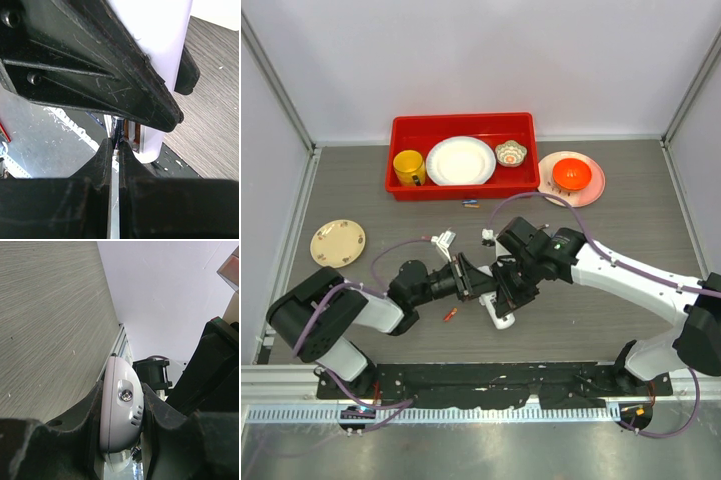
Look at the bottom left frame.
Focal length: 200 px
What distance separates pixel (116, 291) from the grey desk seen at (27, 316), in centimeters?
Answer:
About 45.9 cm apart.
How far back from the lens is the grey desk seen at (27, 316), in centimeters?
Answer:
About 25.0 cm from the camera.
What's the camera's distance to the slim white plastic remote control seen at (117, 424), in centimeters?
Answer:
Looks like 7.6 cm.
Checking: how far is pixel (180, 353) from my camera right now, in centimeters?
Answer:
The camera is 76.7 cm from pixel (180, 353).
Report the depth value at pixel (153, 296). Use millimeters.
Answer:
I'd say 658 mm.
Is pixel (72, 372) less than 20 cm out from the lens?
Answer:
Nope.
